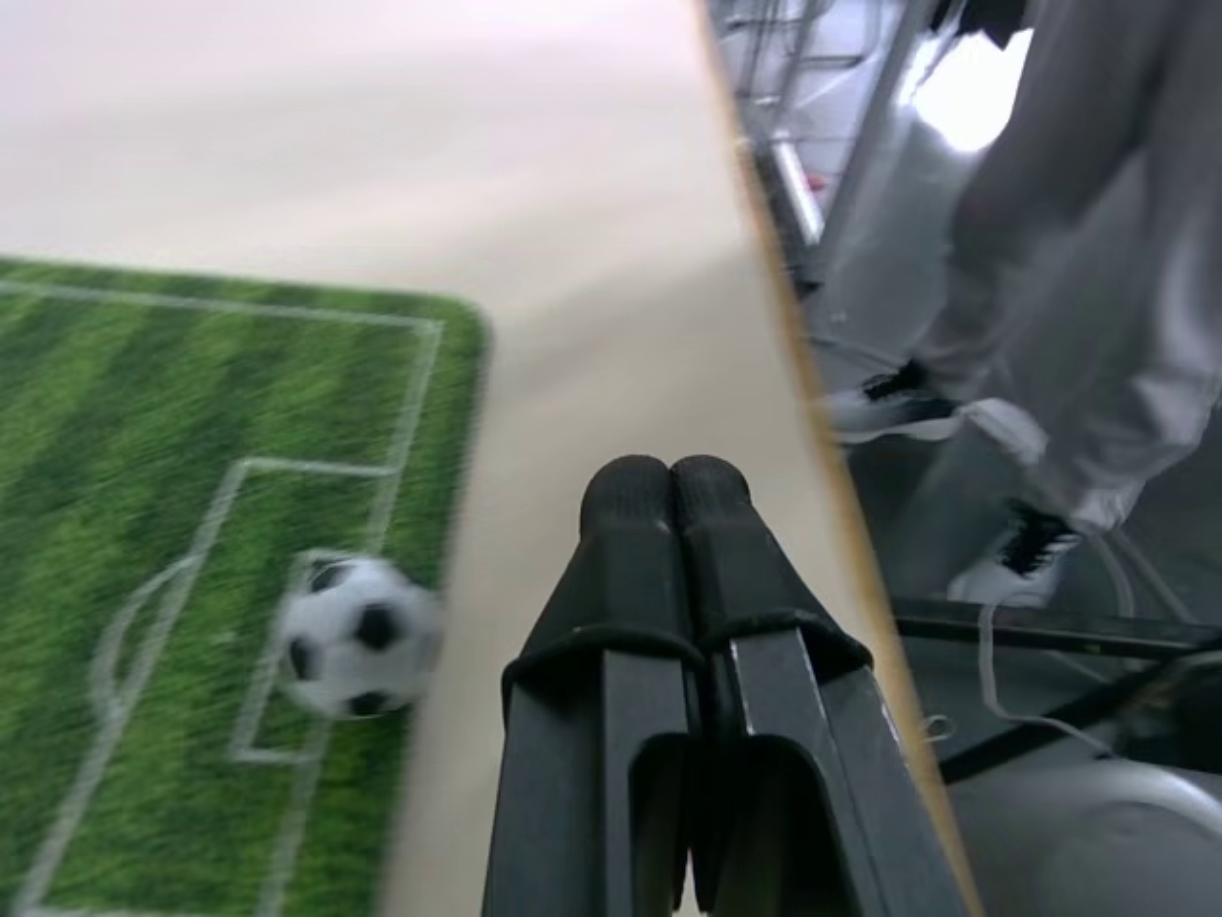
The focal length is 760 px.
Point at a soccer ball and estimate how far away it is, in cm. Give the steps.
Location: (363, 629)
Endpoints: (279, 638), (438, 638)
Apparent size = 438 - 279 = 159 px
Real size ~ 2.5 cm
Distance = focal length * real size / apparent size = 760 * 2.5 / 159 = 11.9 cm
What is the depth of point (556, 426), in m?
0.178
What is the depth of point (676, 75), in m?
0.344
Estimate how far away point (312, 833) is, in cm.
11.4
